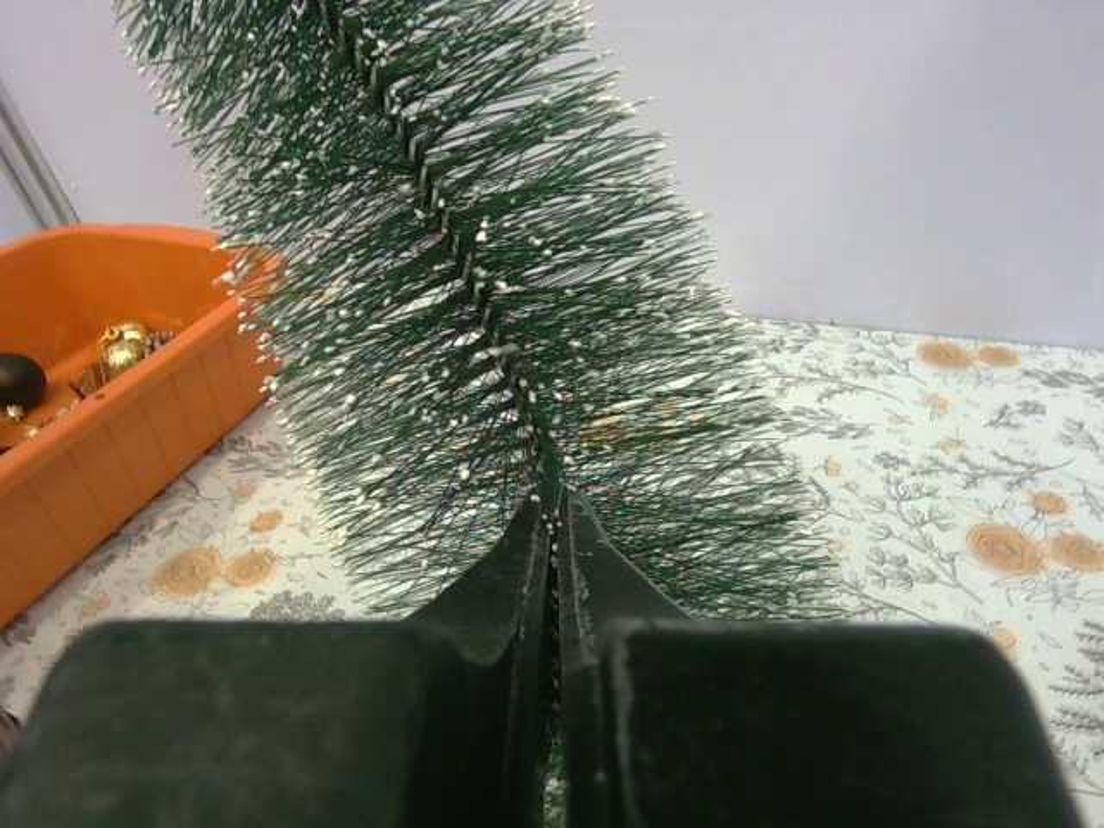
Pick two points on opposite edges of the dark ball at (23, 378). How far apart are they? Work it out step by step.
Physical span ≈ 4.2 cm
Endpoints: (23, 356), (23, 407)
Span in the image = 407 - 356 = 51 px
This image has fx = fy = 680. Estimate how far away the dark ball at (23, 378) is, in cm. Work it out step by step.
Depth = focal length * physical span / span in the image = 680 * 4.2 / 51 = 56.0 cm
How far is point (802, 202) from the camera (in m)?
0.53
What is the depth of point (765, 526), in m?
0.15
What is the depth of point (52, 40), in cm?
62.1
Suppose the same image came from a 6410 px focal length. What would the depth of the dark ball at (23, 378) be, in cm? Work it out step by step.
Depth = focal length * physical span / span in the image = 6410 * 4.2 / 51 = 527.9 cm
